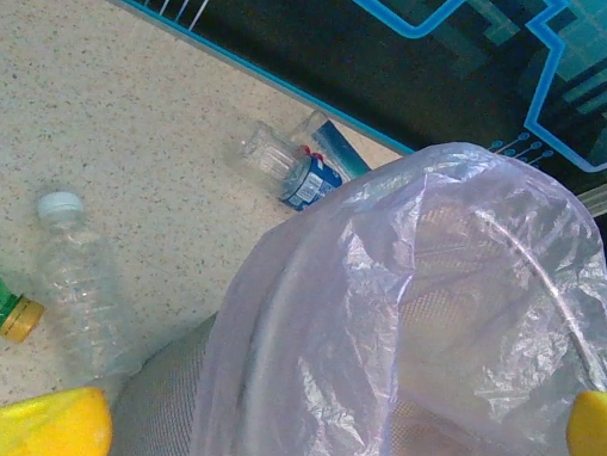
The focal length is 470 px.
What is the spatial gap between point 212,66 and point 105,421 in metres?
0.537

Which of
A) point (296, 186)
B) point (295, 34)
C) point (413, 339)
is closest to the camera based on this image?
point (413, 339)

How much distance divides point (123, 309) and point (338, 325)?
311 mm

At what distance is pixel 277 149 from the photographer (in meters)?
0.495

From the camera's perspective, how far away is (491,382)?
0.306 metres

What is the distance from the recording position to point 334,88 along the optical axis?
0.673m

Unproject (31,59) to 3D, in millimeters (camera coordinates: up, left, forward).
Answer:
(155, 250, 444)

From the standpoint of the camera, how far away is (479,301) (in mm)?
300

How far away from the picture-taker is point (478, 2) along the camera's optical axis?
54.3 centimetres

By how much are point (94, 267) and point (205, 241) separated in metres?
0.120

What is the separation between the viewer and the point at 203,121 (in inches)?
20.98

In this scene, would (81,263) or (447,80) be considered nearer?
(81,263)

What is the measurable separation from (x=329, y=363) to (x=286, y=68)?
57.0 cm

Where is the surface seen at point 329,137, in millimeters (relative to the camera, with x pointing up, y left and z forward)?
(109, -33, 571)

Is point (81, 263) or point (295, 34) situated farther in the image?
point (295, 34)

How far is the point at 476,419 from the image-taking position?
316mm

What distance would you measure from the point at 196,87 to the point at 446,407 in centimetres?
42.8

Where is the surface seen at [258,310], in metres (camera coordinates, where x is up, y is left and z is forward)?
(-0.029, 0.015, 0.161)

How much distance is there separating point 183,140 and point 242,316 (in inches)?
14.74

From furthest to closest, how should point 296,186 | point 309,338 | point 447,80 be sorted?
point 447,80
point 296,186
point 309,338

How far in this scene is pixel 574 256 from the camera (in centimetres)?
26.2

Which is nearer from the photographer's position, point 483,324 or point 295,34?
point 483,324

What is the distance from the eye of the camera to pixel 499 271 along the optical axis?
0.930 ft
